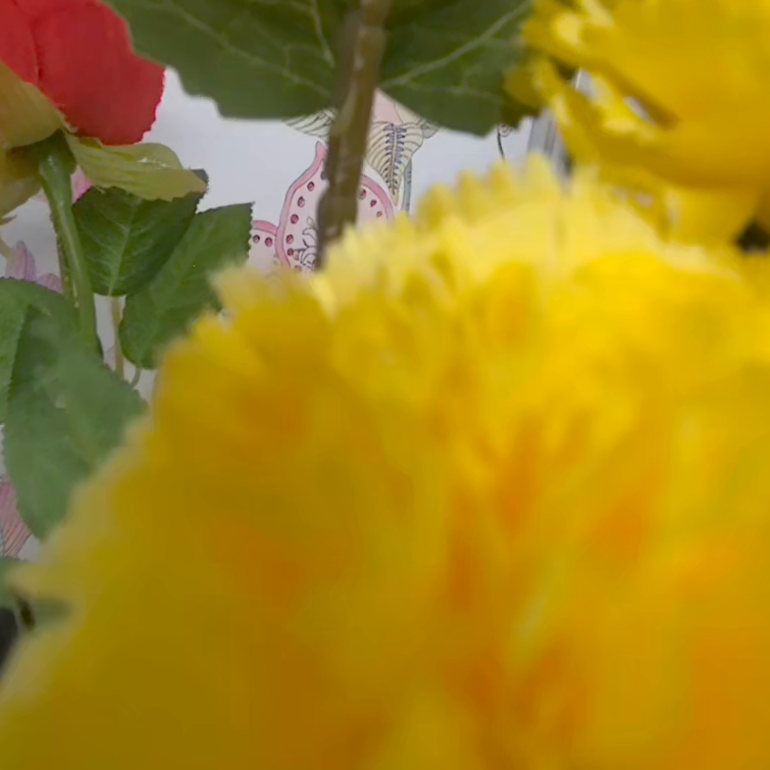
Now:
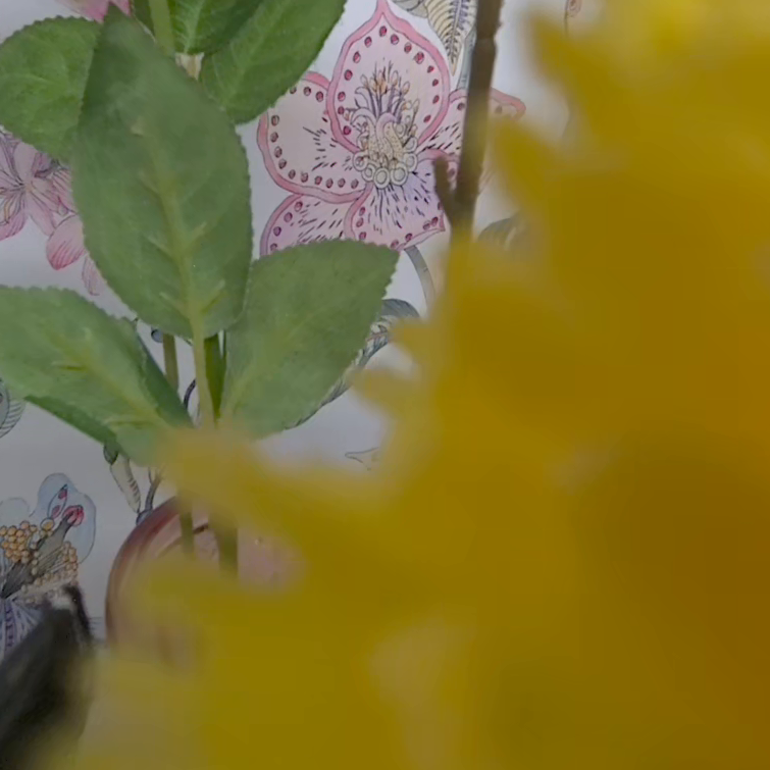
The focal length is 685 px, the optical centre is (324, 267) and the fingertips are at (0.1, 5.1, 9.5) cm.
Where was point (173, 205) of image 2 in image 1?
[96, 465]
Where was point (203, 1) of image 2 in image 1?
[125, 244]
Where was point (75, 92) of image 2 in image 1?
[6, 356]
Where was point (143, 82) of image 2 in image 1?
[62, 366]
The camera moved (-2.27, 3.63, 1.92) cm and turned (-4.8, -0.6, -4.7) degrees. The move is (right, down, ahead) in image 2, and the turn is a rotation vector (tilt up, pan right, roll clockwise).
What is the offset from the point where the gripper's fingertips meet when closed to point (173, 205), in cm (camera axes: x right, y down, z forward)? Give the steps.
Match in image 1: (96, 465)
Lens distortion: small, but non-square pixels can throw off triangulation
Depth ≈ 14.1 cm
Right of the camera = (x − centre x) × depth ÷ focal length = (173 − 324) × 14.1 ÷ 685 = -3.1 cm
Down from the camera = (y − centre y) × depth ÷ focal length = (205 − 267) × 14.1 ÷ 685 = -1.3 cm
Offset = (right, down, depth) − fingertips = (-3.1, -1.3, 14.1) − (0.1, 5.1, 9.5) = (-3.2, -6.4, 4.6) cm
If I closed now, would that point be between the fingertips? no
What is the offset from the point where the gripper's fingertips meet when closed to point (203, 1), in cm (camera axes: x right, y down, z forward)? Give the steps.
Match in image 1: (125, 244)
Lens distortion: small, but non-square pixels can throw off triangulation
Depth ≈ 16.2 cm
Right of the camera ≈ -2.9 cm
Down from the camera ≈ -5.9 cm
Offset = (right, down, depth) − fingertips = (-2.9, -5.9, 16.2) − (0.1, 5.1, 9.5) = (-3.0, -11.0, 6.7) cm
If I closed now, would that point be between the fingertips? no
